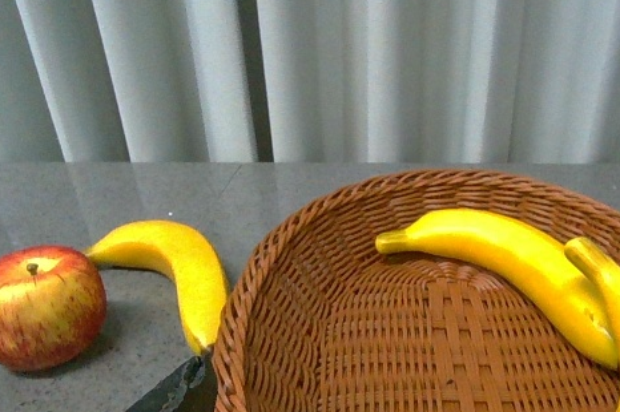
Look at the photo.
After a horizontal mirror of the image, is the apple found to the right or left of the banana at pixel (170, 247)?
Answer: Right
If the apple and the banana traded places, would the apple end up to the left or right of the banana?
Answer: Right
